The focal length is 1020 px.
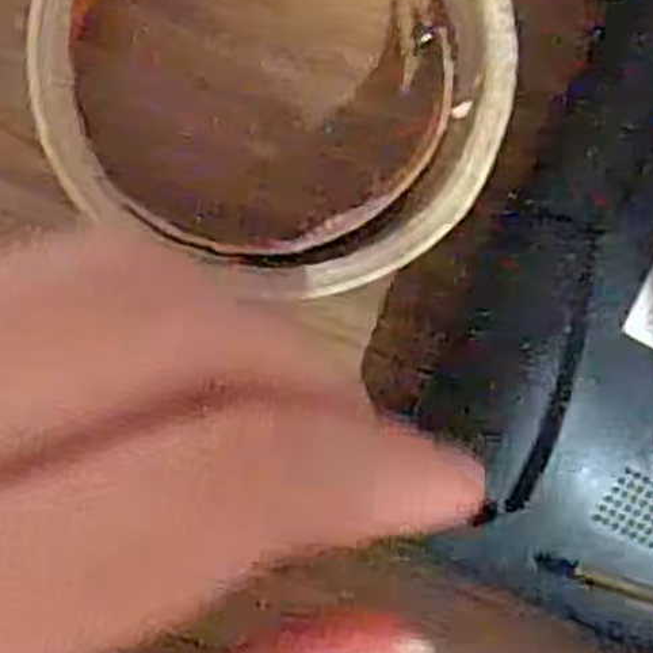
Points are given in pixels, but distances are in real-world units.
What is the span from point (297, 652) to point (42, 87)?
10.2cm

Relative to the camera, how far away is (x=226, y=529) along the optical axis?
11.0 centimetres

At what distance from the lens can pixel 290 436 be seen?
0.115 metres

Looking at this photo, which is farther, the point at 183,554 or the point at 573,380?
the point at 573,380

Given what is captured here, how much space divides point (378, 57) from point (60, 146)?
0.221ft

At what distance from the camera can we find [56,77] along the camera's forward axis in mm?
174

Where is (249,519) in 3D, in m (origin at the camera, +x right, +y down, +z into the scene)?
(-0.008, 0.021, 0.111)

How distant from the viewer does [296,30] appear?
0.202 meters

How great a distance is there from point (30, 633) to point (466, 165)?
0.385ft

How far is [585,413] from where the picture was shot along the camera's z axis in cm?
17.8

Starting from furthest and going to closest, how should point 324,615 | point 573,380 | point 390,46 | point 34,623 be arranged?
point 390,46, point 573,380, point 324,615, point 34,623

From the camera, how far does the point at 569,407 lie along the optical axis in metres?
0.178

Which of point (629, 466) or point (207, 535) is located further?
point (629, 466)

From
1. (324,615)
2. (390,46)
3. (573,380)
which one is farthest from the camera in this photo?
(390,46)

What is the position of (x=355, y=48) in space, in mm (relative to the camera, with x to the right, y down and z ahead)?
(6, -56, 203)

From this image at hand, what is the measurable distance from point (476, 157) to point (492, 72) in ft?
0.053

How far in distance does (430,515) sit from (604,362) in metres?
0.062

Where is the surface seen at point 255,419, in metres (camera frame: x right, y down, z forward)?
(-0.008, 0.010, 0.113)

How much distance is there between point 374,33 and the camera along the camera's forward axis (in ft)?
0.665

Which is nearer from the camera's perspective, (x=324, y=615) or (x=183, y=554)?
(x=183, y=554)

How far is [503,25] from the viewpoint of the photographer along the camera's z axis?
0.185 m

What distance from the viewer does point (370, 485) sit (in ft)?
0.398

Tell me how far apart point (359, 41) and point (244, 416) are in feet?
0.373
